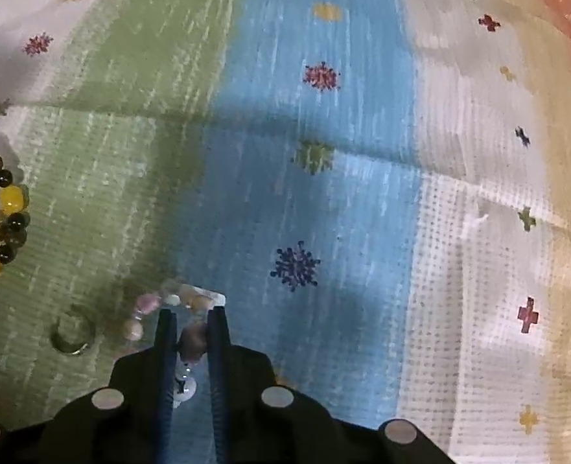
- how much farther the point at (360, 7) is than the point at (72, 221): 82 millimetres.
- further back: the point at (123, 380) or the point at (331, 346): The point at (331, 346).
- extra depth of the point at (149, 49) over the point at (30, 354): 69 millimetres.
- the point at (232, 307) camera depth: 173 millimetres.
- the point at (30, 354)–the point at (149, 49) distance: 190 millimetres.
